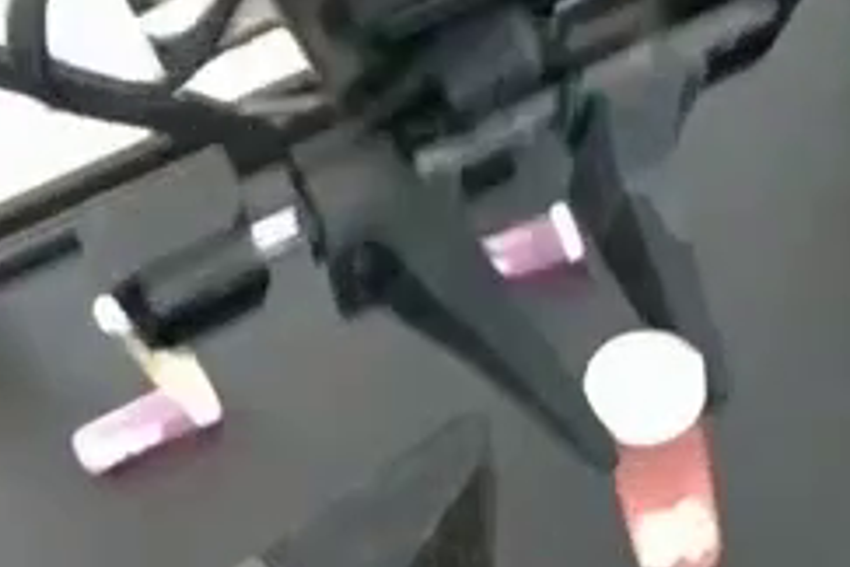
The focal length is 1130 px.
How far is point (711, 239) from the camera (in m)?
0.534
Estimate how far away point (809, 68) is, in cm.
61.7
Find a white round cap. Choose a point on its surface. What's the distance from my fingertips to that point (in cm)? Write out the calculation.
Where the fingertips would meet: pixel (702, 455), depth ≈ 10.9 cm
White round cap: pixel (645, 390), depth ≈ 25.0 cm
Forward = object depth − fingertip depth = 25.0 − 10.9 = 14.1 cm
Right of the fingertips ≈ 0.1 cm
Down from the fingertips ≈ 1.0 cm
Straight-line distance = √(forward² + right² + down²) = √(14.1² + 0.1² + 1.0²) = 14.1 cm
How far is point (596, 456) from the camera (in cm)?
25.5
